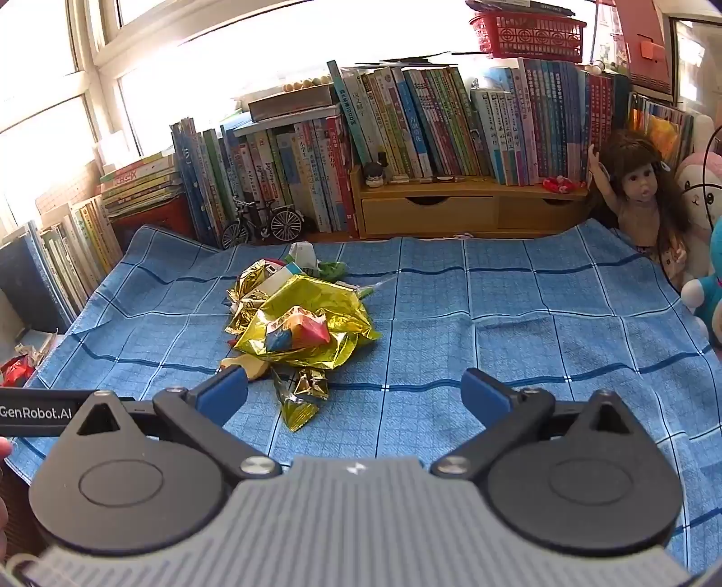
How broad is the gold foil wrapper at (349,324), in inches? 5.5 in
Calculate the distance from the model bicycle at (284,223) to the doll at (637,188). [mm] 640 mm
